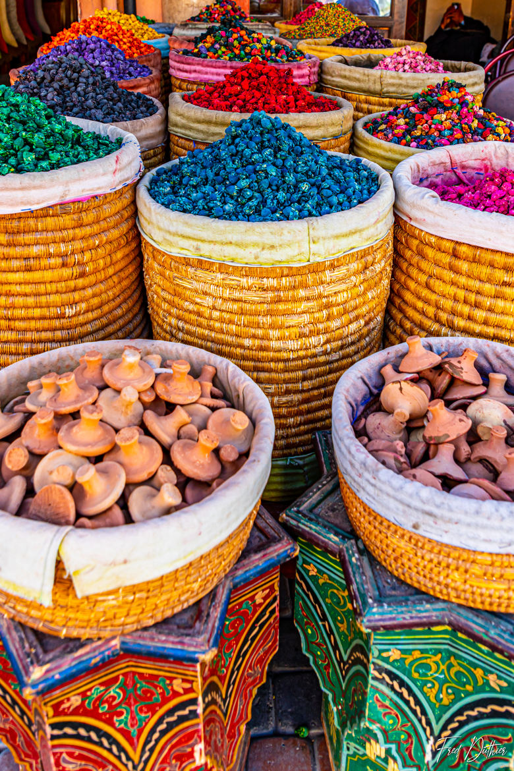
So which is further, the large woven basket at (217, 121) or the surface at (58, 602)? Probably the large woven basket at (217, 121).
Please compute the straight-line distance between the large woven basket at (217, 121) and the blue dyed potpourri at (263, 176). I'd say 0.54 meters.
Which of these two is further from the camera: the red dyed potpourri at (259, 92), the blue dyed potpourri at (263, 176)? That's the red dyed potpourri.
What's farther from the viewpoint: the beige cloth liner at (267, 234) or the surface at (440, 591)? The beige cloth liner at (267, 234) lies farther out.
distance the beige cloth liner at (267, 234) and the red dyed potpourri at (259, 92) roughly 0.84 meters
